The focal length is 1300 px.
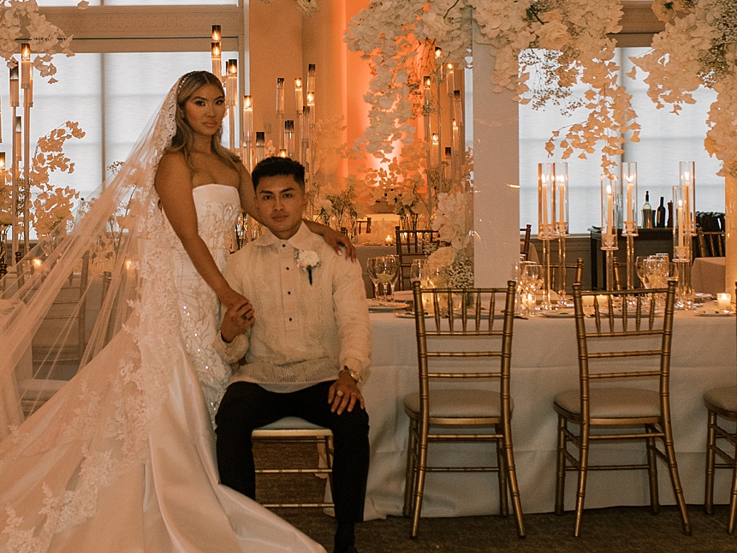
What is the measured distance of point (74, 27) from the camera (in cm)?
1483

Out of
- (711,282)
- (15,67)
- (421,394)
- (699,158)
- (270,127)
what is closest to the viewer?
(421,394)

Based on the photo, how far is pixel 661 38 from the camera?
6418mm

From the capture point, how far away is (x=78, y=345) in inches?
209

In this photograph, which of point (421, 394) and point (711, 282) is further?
point (711, 282)

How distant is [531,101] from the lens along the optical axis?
21.8 feet

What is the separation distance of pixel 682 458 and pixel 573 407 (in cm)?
81

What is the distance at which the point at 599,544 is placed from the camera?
5.93m

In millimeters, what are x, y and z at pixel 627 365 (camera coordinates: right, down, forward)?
(1208, 405, 6415)

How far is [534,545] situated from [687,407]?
1137 millimetres

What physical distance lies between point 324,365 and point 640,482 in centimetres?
197

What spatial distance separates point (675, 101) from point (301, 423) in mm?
2525

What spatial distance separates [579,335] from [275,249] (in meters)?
1.42

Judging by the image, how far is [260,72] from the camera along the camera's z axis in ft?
44.7

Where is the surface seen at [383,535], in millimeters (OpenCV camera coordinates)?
(52, 1138, 5949)

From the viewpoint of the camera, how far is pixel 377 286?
286 inches

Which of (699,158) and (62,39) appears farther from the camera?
(699,158)

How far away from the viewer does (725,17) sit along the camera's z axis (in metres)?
6.39

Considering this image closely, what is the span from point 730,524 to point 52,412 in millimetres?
3038

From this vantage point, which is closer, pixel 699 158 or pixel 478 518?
pixel 478 518

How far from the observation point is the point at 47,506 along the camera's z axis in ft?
15.4

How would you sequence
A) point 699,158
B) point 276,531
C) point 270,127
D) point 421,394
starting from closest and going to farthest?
point 276,531, point 421,394, point 270,127, point 699,158

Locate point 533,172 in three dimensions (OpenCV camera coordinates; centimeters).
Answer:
(202, -130, 1634)
